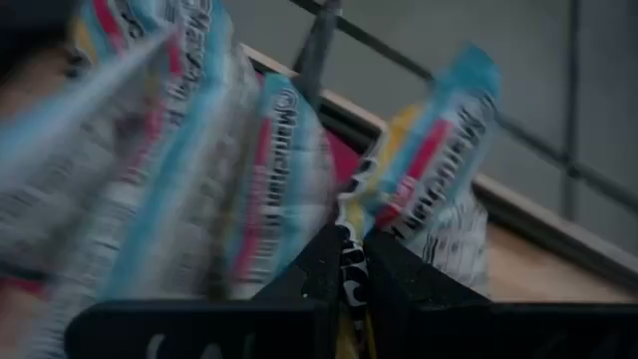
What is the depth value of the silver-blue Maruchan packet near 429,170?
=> 98 millimetres
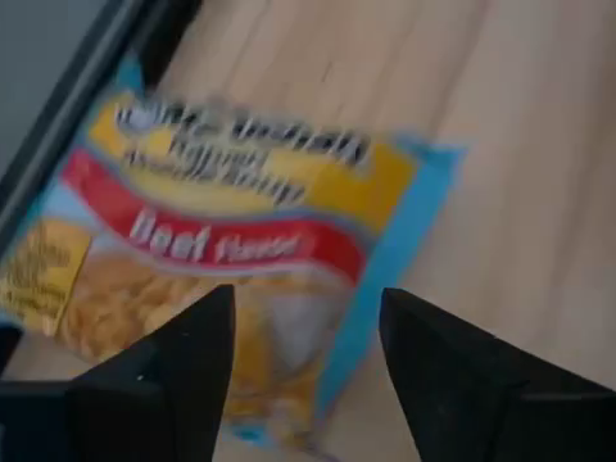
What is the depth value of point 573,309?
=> 144 millimetres
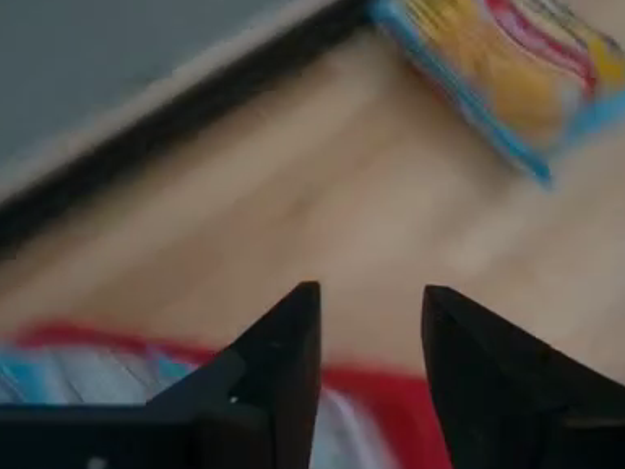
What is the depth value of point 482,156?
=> 294 millimetres
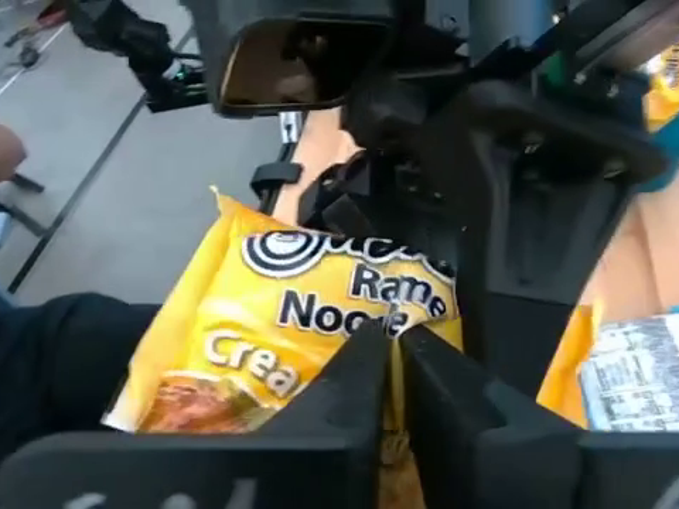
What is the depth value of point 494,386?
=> 70 millimetres
